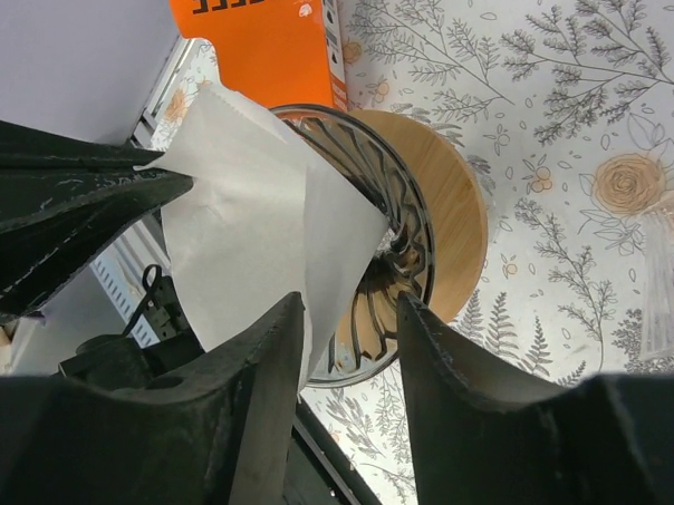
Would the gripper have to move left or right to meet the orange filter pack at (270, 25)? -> left
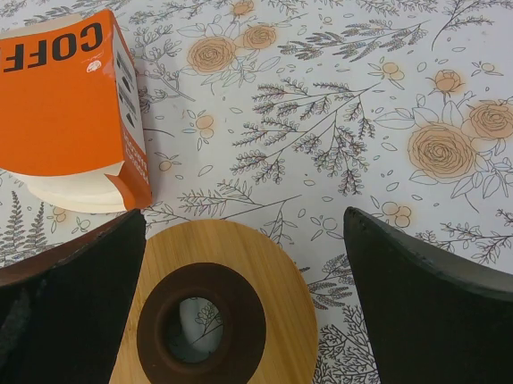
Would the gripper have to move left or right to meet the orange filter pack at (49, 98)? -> left
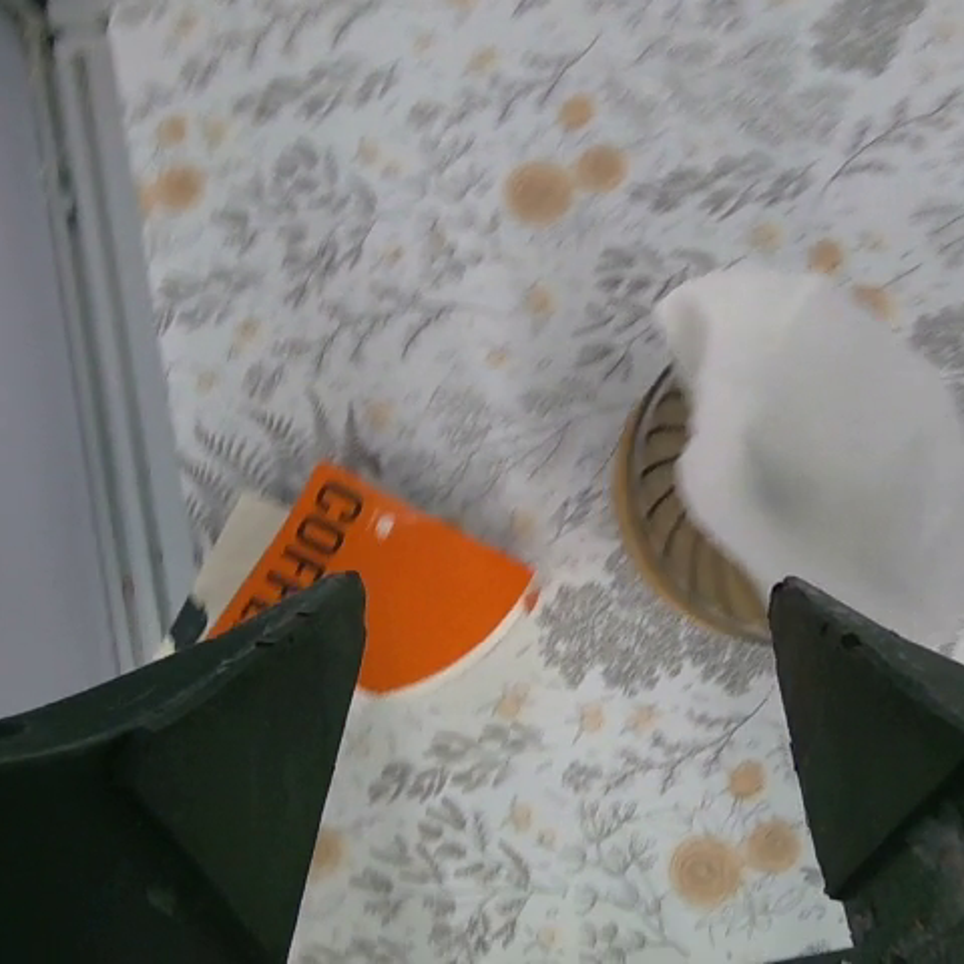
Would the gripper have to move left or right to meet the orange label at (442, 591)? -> left
